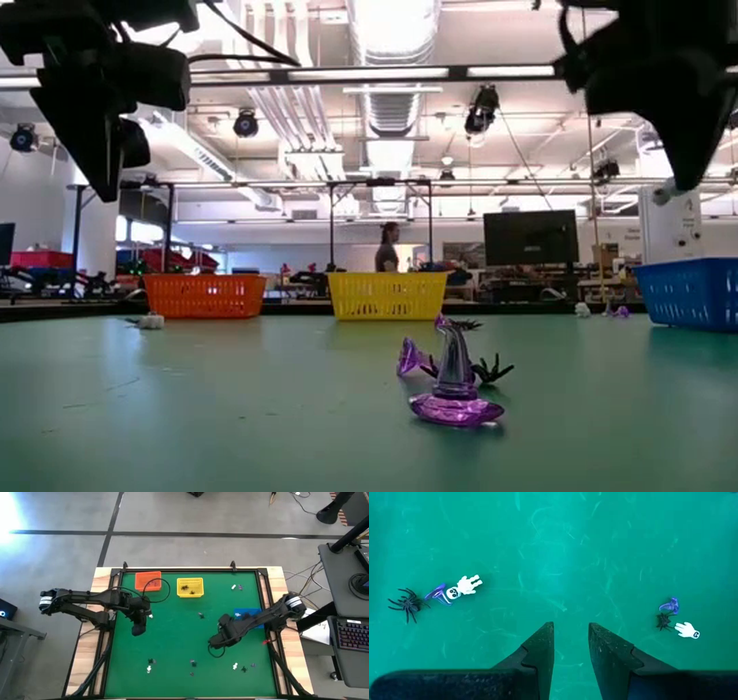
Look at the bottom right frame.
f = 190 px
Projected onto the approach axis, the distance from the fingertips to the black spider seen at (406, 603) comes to 7.2 centimetres.
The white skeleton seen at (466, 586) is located 13.0 centimetres from the end effector's fingertips.
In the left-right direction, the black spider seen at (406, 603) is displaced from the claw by 15.6 centimetres to the left.
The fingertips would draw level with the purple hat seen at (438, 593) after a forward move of 8.0 centimetres.
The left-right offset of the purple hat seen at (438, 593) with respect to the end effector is 12.8 centimetres to the left.
